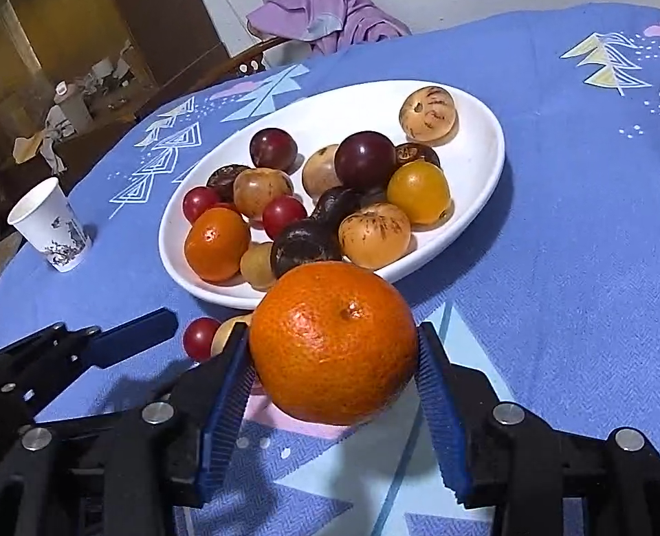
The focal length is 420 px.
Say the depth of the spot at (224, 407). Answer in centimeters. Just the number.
8.5
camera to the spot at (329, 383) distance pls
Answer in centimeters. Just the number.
9.9
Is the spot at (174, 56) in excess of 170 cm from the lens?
no
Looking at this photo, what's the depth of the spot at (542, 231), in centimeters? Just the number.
22.8
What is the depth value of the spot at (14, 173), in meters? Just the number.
1.393
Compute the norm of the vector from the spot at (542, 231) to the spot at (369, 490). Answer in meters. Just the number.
0.172
